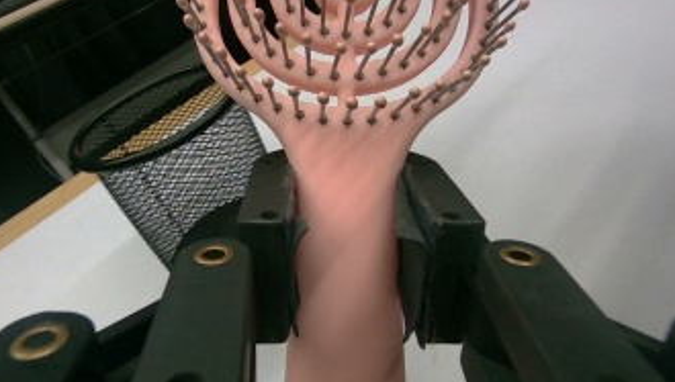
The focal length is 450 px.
[request] Depth to pixel (103, 225), please. Report lengths in millimeters.
[reply] Pixel (103, 225) sits about 333 mm away.
[request] Pixel (138, 107) is how far from pixel (665, 66) (millimeters)?
[reply] Looks like 317 mm.
[request] is pixel (641, 105) behind pixel (514, 266) depth-wise
Answer yes or no.
[reply] yes
[request] Depth estimate for pixel (665, 66), please. Report lengths in millimeters.
[reply] Close to 290 mm.
[request] Find the distance between pixel (291, 378) and the camera. Report lengths in millimeters.
[reply] I'd estimate 99 mm.
